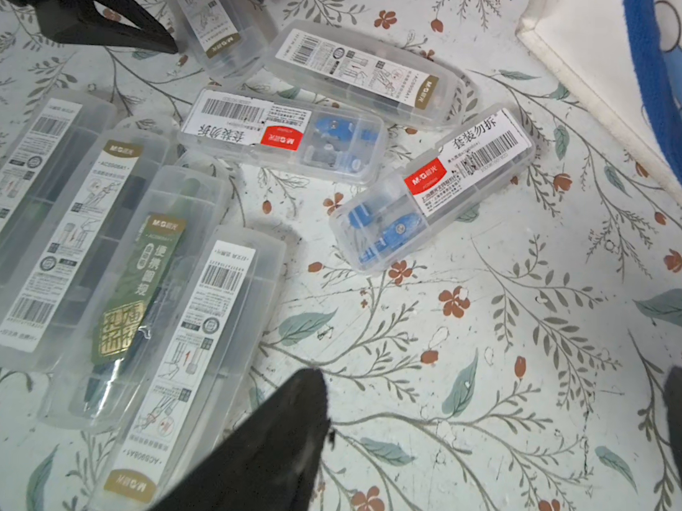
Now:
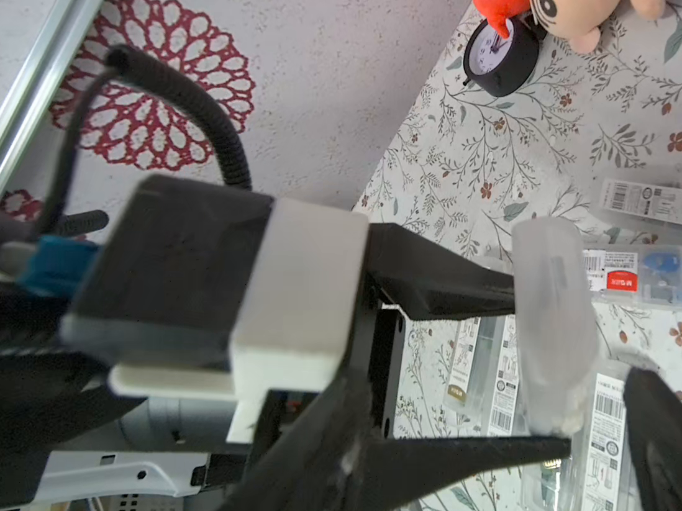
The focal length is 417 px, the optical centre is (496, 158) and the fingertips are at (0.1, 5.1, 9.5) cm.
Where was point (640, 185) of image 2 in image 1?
[333, 44]
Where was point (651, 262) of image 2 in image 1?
[324, 124]
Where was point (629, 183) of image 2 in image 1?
[321, 39]
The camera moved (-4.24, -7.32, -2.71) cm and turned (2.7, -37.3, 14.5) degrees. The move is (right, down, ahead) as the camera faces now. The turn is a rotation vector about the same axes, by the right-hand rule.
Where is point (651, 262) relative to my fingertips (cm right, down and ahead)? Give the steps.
In image 1: (324, 124)
Lens distortion: small, but non-square pixels can throw off triangulation
Depth by eye ≈ 30.6 cm
Right of the camera ≈ 11.4 cm
Down from the camera ≈ 7.1 cm
From the fingertips = (right, down, depth) - fingertips = (11.4, 7.1, 30.6) - (0.1, 5.1, 9.5) = (11.3, 2.0, 21.1) cm
Between the fingers? no
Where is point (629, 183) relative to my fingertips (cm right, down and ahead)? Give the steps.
In image 1: (321, 39)
Lens distortion: small, but non-square pixels can throw off triangulation
Depth by eye ≈ 33.8 cm
Right of the camera = (x - centre x) * depth / focal length = (629 - 496) * 33.8 / 417 = 10.8 cm
Down from the camera = (y - centre y) * depth / focal length = (183 - 158) * 33.8 / 417 = 2.0 cm
From the fingertips = (right, down, depth) - fingertips = (10.8, 2.0, 33.8) - (0.1, 5.1, 9.5) = (10.7, -3.1, 24.3) cm
Between the fingers? no
